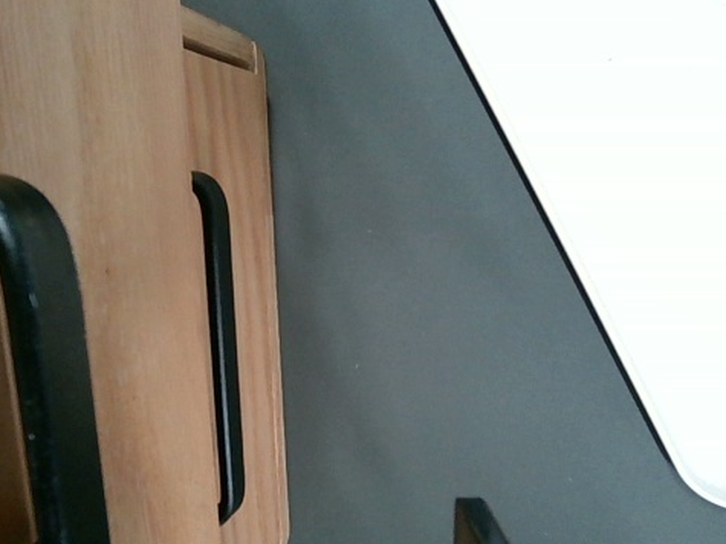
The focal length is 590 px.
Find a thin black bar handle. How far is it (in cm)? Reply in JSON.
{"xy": [210, 196], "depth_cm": 25.6}
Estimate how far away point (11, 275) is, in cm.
10.9
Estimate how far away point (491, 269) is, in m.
0.35
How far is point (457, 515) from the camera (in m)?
0.13
